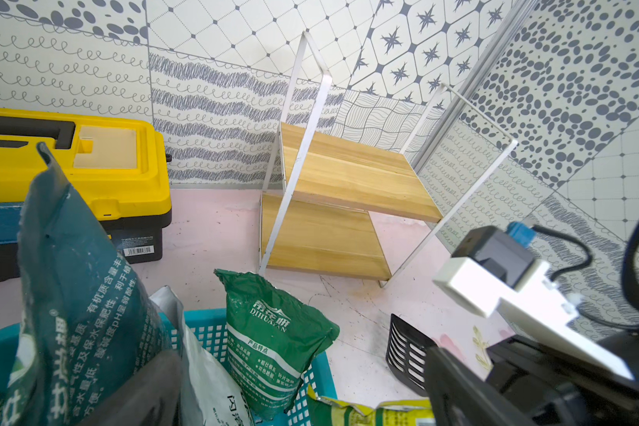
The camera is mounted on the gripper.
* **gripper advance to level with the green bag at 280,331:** 130 mm
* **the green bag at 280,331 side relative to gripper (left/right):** Left
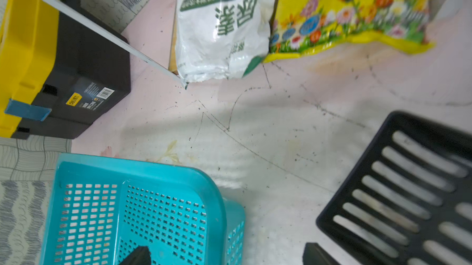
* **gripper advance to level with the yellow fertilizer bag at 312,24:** 89 mm
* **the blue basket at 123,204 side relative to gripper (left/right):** Left
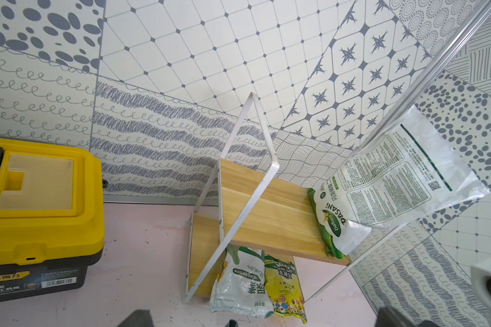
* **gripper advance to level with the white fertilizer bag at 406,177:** 319 mm
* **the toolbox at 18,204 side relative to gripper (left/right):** Left
